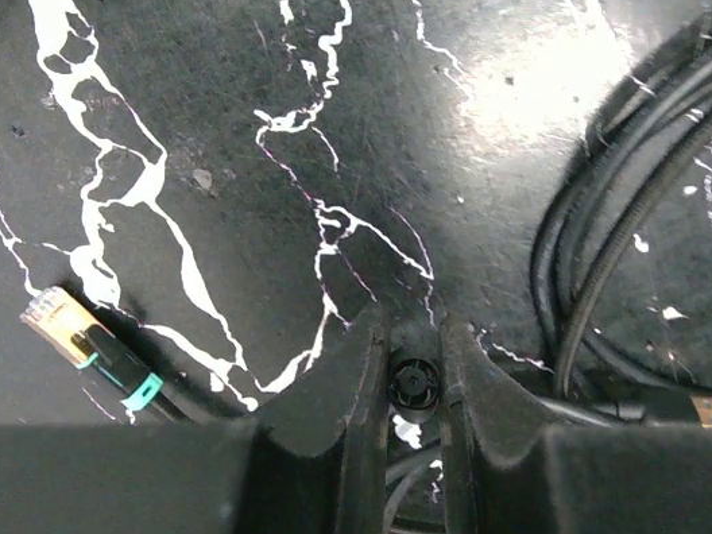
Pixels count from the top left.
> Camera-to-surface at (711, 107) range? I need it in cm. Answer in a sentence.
The distance from the camera to the surface at (711, 107) is 15 cm.
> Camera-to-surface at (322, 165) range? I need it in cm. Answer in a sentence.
The distance from the camera to the surface at (322, 165) is 16 cm.
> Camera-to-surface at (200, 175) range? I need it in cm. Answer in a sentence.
The distance from the camera to the surface at (200, 175) is 16 cm.
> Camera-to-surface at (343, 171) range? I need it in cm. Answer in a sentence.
The distance from the camera to the surface at (343, 171) is 16 cm.
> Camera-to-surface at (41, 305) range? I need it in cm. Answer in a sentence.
The distance from the camera to the surface at (41, 305) is 18 cm.
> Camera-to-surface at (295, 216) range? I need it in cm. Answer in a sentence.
The distance from the camera to the surface at (295, 216) is 17 cm.
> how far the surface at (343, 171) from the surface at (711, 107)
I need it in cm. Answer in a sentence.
The 3D distance between the surface at (343, 171) and the surface at (711, 107) comes to 10 cm.
